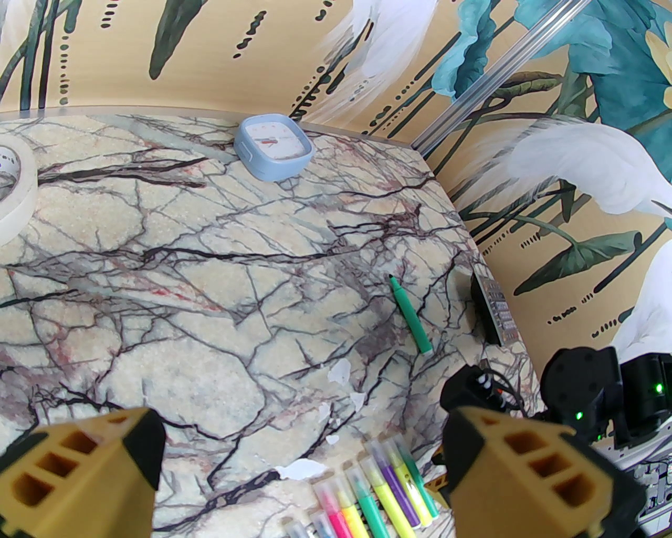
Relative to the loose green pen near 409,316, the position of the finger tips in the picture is lower.
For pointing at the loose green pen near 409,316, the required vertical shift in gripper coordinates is down.
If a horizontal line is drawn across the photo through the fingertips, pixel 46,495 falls below it.
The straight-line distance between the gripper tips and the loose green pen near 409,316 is 38.4 cm.
